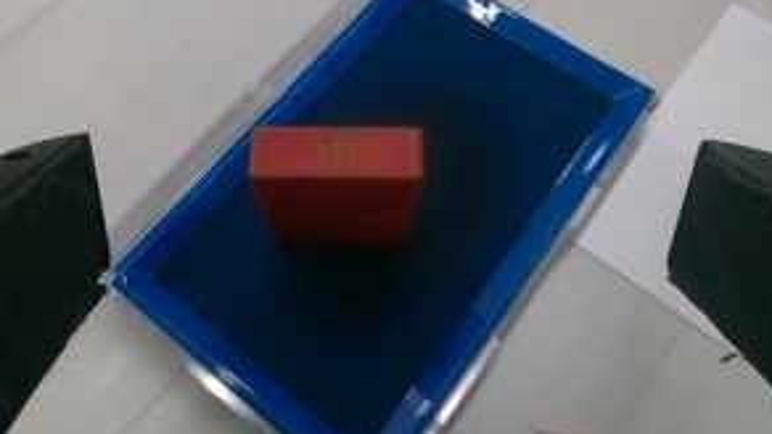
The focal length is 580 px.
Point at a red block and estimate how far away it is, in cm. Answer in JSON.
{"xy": [334, 175], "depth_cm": 10.8}
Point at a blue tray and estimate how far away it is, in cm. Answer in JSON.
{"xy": [339, 334], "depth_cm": 13.6}
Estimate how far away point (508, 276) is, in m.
0.141
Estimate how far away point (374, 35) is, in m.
0.169
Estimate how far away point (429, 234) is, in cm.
14.6
